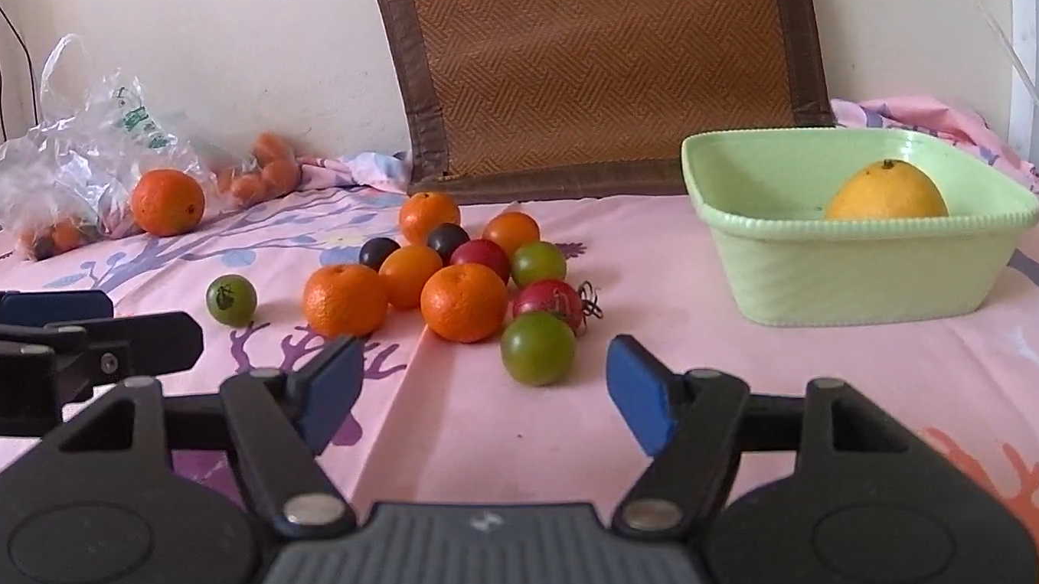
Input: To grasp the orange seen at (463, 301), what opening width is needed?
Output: 3.8cm.
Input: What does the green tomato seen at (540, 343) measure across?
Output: 2.8cm.
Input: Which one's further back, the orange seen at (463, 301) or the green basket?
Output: The orange.
